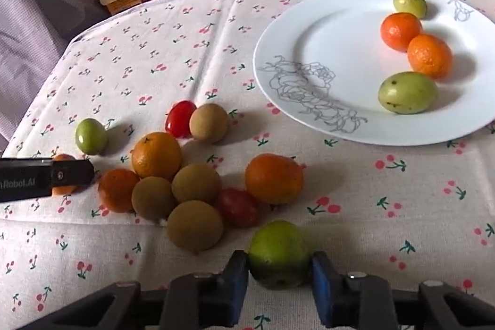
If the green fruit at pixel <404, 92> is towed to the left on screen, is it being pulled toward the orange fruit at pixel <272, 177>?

yes

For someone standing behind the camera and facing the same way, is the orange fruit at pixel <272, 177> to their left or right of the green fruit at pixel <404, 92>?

left

